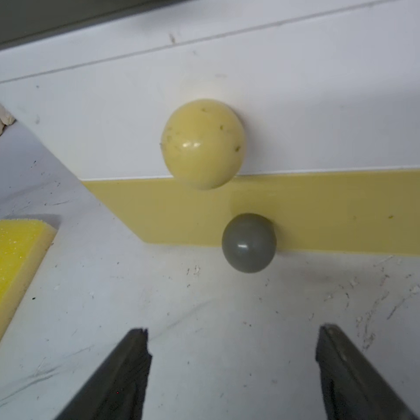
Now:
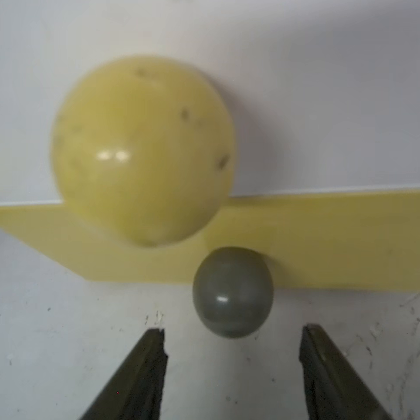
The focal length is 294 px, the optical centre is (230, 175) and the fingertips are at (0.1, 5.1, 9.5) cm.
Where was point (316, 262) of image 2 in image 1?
[307, 227]
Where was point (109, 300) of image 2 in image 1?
[161, 257]
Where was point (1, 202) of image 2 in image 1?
[104, 178]
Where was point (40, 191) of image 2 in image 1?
[130, 171]
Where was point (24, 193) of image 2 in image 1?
[120, 172]
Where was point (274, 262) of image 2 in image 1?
[278, 226]
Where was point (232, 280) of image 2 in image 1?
[248, 234]
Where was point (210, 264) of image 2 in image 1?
[234, 224]
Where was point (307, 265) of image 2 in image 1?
[301, 229]
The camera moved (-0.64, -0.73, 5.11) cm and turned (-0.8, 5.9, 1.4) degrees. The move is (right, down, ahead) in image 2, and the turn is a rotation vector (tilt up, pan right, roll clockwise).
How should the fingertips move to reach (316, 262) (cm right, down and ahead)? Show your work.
In image 1: (307, 227)
Lens distortion: small
With the camera's turn undone = (307, 227) rotated by (0.8, -5.9, -1.4) degrees = (276, 220)
Disparity in y = 220 - 262 = -42 px
Pixels from centre = 220 - 175 = 45 px
Depth = (focal length * move down - pixels from centre * move ahead) / disparity = (294 * (-0.73) - 45 * 5.11) / (-42) = (-214.62 - 229.95) / (-42) = -444.57 / (-42) = 10.6 cm
Right of the camera = (x - centre x) * depth / focal length = (316 - 230) * 10.6 / 294 = 3.1 cm
Down from the camera = (y - centre y) * depth / focal length = (262 - 175) * 10.6 / 294 = 3.1 cm
From the fingertips = (right, down, depth) - fingertips = (3.1, 3.1, 10.6) - (0.1, 5.1, 9.5) = (3.0, -2.0, 1.1) cm
Would closing now pinch that exact spot? no
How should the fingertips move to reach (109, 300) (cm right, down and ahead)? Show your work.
In image 1: (161, 257)
Lens distortion: small
With the camera's turn undone = (161, 257) rotated by (0.8, -5.9, -1.4) degrees = (131, 257)
Disparity in y = 257 - 300 = -43 px
Pixels from centre = 257 - 175 = 82 px
Depth = (focal length * move down - pixels from centre * move ahead) / disparity = (294 * (-0.73) - 82 * 5.11) / (-43) = (-214.62 - 419.02) / (-43) = -633.64 / (-43) = 14.7 cm
Right of the camera: about -6.0 cm
Down from the camera: about 5.9 cm
From the fingertips = (right, down, depth) - fingertips = (-6.0, 5.9, 14.7) - (0.1, 5.1, 9.5) = (-6.1, 0.8, 5.2) cm
Would closing now pinch that exact spot? no
